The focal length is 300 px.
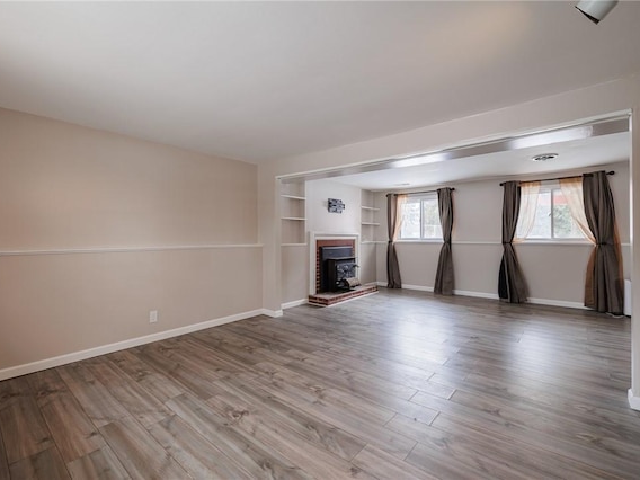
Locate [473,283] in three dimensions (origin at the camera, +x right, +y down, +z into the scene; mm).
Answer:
(3249, 921, 6457)

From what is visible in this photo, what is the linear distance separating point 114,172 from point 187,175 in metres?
0.86

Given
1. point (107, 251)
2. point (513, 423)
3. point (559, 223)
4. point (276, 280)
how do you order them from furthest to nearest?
point (559, 223) → point (276, 280) → point (107, 251) → point (513, 423)

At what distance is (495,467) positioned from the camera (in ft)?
5.43

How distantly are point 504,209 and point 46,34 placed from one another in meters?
6.77

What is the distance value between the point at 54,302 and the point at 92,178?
1.32m

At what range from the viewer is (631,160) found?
229 centimetres

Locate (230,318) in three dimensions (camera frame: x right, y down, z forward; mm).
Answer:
(-1344, 1163, 4351)

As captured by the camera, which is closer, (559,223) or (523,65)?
(523,65)

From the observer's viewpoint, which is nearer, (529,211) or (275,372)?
(275,372)

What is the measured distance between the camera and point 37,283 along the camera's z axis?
270cm

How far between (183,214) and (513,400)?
3957mm

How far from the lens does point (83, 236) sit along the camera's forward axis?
3.02 meters

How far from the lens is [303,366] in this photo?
2884 mm

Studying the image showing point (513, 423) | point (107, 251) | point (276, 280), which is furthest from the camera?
point (276, 280)

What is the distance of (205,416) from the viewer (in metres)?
2.06

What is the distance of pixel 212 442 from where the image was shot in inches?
70.7

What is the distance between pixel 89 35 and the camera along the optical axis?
1653 millimetres

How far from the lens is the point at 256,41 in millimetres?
1745

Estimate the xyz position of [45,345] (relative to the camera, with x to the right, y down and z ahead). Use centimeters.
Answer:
(-264, 101, 273)

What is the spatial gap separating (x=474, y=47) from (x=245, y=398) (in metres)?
2.90

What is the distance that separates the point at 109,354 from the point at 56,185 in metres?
1.83

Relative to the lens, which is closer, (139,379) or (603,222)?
(139,379)
